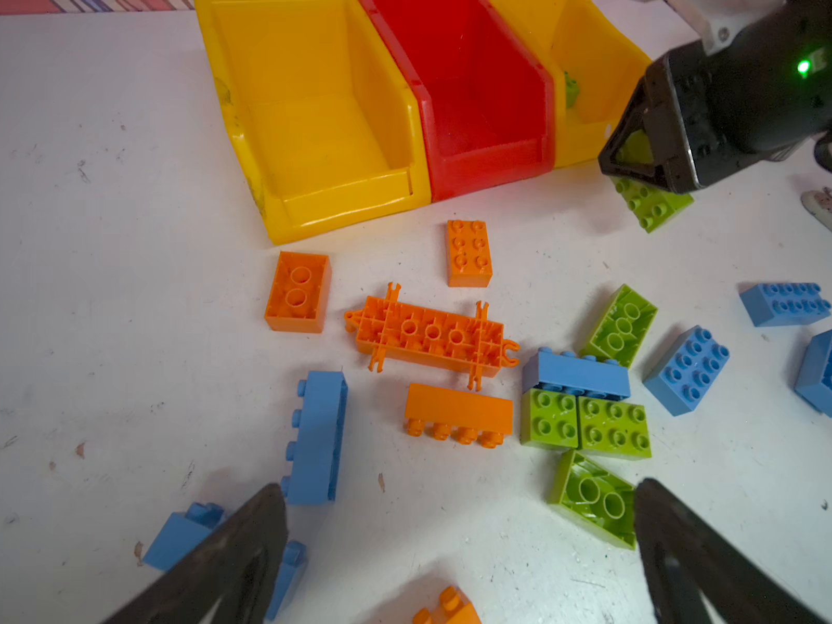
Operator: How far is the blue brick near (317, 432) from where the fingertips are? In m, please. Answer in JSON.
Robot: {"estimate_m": 0.121}
